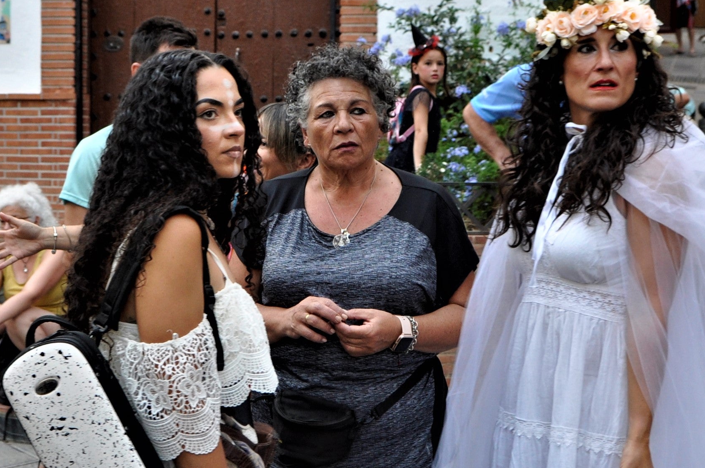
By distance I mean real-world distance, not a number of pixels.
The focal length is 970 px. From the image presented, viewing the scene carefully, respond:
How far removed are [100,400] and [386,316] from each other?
38.3 inches

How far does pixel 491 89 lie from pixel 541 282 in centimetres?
220

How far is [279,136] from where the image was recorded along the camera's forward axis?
3734 millimetres

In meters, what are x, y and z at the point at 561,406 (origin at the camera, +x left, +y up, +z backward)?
(-0.56, -0.46, -2.64)

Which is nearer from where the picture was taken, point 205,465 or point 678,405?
point 205,465

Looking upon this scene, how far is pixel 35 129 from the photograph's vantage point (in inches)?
345

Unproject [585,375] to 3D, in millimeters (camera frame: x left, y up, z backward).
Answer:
(-621, -380, -2641)

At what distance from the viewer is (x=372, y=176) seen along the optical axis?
2934 millimetres

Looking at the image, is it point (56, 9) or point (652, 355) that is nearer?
point (652, 355)

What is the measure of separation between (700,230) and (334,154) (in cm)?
101

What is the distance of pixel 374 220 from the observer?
9.33ft

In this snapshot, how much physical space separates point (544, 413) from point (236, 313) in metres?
0.96

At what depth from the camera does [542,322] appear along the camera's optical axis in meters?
2.71

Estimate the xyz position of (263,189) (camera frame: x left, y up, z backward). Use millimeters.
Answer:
(280, 139, -3047)

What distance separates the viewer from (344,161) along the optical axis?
283cm

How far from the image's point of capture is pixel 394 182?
9.63ft

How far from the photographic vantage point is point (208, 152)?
7.41 ft

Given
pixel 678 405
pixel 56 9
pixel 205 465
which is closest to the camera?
pixel 205 465

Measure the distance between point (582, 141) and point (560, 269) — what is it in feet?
1.23

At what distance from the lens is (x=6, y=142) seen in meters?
8.81

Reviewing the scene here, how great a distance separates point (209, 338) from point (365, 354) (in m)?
0.70

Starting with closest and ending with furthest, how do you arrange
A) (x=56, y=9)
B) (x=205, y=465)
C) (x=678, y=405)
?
(x=205, y=465), (x=678, y=405), (x=56, y=9)

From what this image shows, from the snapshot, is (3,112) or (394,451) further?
(3,112)
